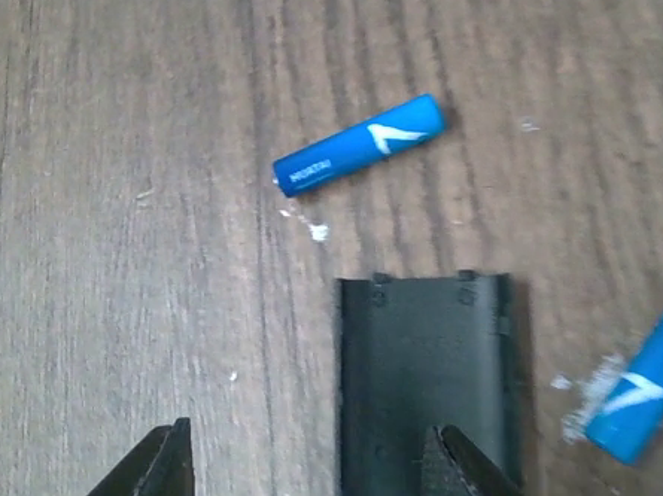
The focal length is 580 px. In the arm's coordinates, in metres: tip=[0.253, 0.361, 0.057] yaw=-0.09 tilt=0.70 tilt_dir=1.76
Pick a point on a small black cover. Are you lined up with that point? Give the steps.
Small black cover: at (425, 344)
Where the gripper would land if it went straight down: (366, 441)
Gap right in the picture ≈ 0.013 m
Gap up in the picture ≈ 0.021 m
Picture right, in the arm's axes = (cos(yaw), sin(yaw)) = (cos(-0.09), sin(-0.09)) = (0.996, -0.090)
Picture up, in the arm's axes = (-sin(yaw), cos(yaw)) = (0.090, 0.996)
Move = gap right × picture right + gap up × picture up = 0.013 × (0.996, -0.090) + 0.021 × (0.090, 0.996) = (0.015, 0.020) m
New position = tip + move = (0.253, 0.361) + (0.015, 0.020) = (0.268, 0.381) m
Length of the move = √(0.015² + 0.020²) = 0.025 m
Lined up (within 0.02 m)? 0.025 ≥ 0.02, so no
